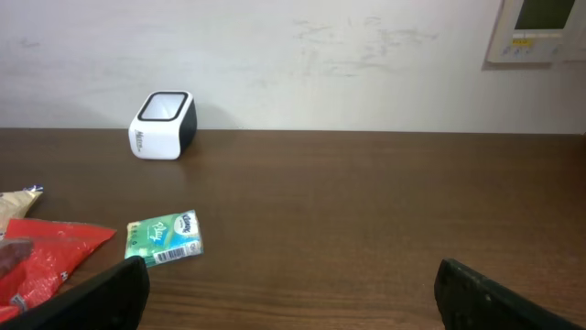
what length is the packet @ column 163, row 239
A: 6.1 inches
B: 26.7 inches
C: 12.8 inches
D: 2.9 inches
D: 2.9 inches
